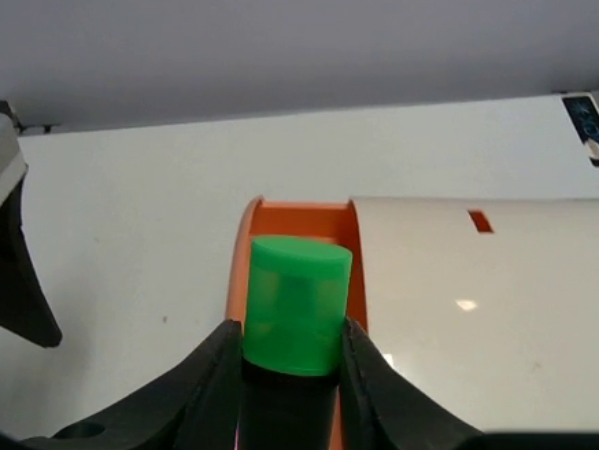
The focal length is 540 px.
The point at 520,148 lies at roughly sixty centimetres from the camera.
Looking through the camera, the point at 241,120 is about sixty-four centimetres away.
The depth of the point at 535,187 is fifty-six centimetres.
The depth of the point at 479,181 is fifty-seven centimetres.
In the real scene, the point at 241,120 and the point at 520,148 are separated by thirty-two centimetres, point to point.
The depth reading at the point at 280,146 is sixty-one centimetres.
